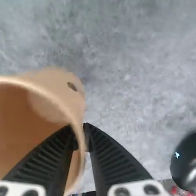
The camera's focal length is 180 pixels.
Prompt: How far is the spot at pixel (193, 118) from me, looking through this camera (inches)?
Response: I'd estimate 8.6 inches.

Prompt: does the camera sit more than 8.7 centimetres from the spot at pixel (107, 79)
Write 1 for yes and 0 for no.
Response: 1

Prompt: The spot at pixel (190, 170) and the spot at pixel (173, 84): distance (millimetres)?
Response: Just about 104 millimetres.

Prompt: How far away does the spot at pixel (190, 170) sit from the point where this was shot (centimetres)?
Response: Depth: 21.7 centimetres.

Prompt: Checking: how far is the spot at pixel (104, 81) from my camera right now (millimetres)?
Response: Around 200 millimetres.

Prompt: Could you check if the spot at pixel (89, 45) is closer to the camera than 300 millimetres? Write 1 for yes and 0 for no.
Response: 1

